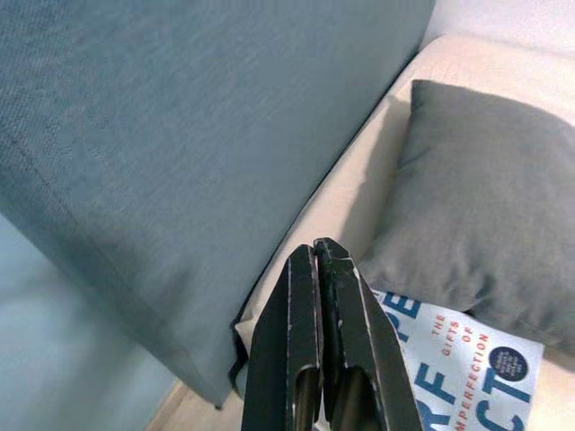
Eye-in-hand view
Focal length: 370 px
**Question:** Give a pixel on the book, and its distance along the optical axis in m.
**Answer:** (458, 367), 0.380 m

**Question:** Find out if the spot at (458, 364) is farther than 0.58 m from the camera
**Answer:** Nope.

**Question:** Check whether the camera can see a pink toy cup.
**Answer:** Nope.

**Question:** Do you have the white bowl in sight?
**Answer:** Nope.

